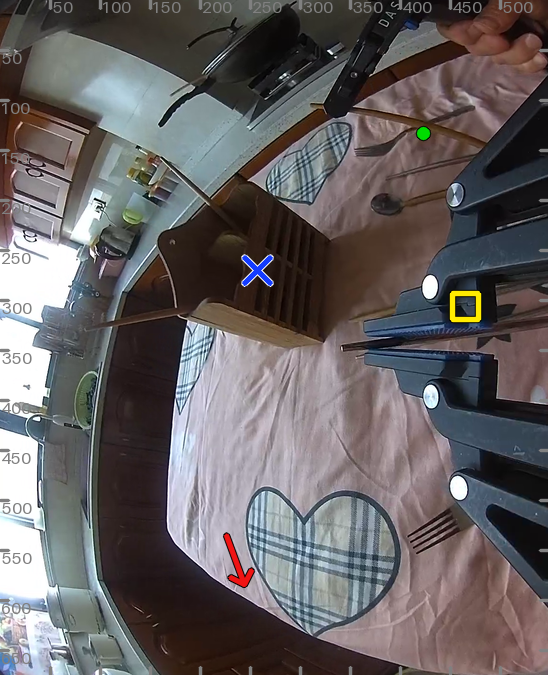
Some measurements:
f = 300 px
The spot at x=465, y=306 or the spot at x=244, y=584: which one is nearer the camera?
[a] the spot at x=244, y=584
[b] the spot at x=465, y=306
b
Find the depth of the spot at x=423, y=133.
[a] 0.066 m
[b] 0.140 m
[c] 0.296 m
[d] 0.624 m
c
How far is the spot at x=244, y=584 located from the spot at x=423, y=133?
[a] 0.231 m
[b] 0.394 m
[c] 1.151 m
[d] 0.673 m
d
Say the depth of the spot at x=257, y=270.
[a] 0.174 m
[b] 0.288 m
b
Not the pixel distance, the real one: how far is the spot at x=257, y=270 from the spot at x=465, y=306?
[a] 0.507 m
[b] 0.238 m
b
